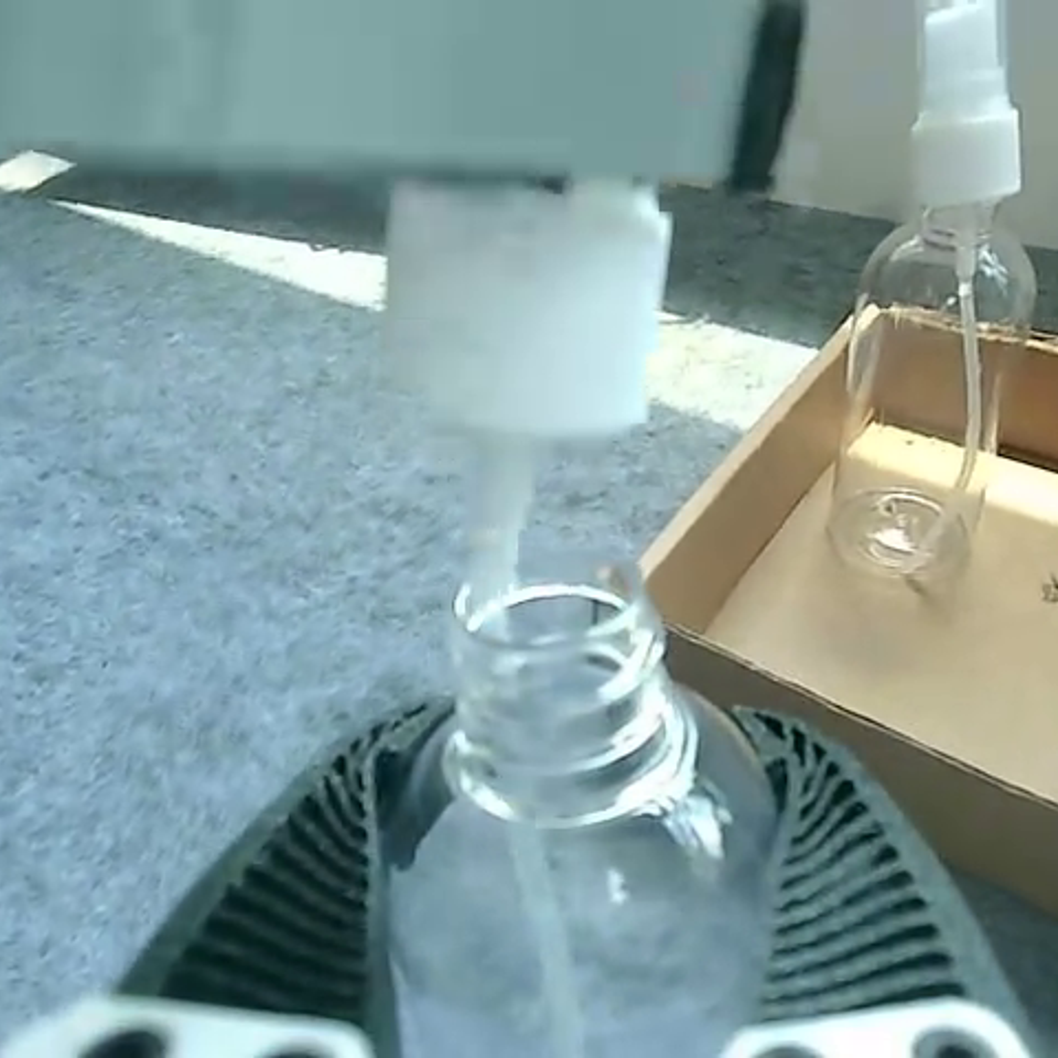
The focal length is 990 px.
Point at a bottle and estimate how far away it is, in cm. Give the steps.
Position in the image: (951, 274)
Edge pixels: (885, 574), (1001, 47)
Apparent span = sqrt((1001 - 885)^2 + (574 - 47)^2) = 540 px
True span ≈ 13.5 cm
Depth = focal length * true span / apparent span = 990 * 13.5 / 540 = 24.8 cm
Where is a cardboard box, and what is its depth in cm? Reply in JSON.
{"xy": [962, 695], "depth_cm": 24.7}
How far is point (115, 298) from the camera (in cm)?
43.9
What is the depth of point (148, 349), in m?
0.41
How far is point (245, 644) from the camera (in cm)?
27.8
